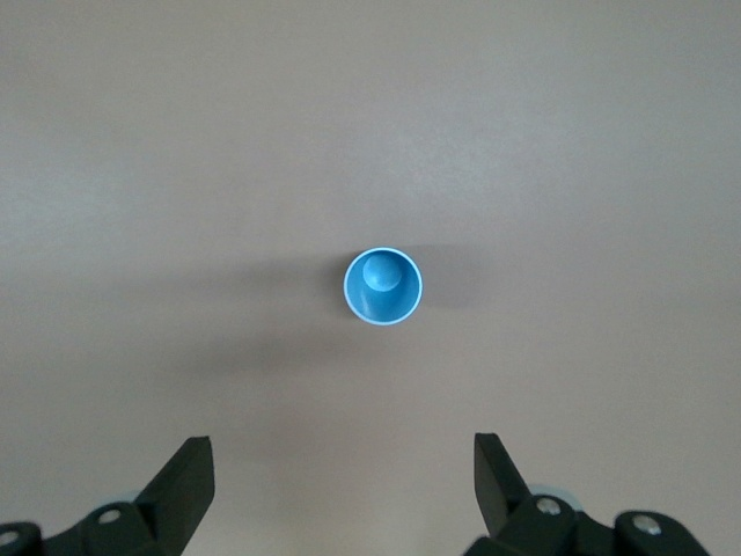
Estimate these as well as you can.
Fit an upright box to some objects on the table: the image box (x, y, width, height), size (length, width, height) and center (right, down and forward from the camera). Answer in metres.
blue cup: [344, 247, 79, 78]; [0.084, 0.072, 0.079]; [0.014, 0.007, 0.515] m

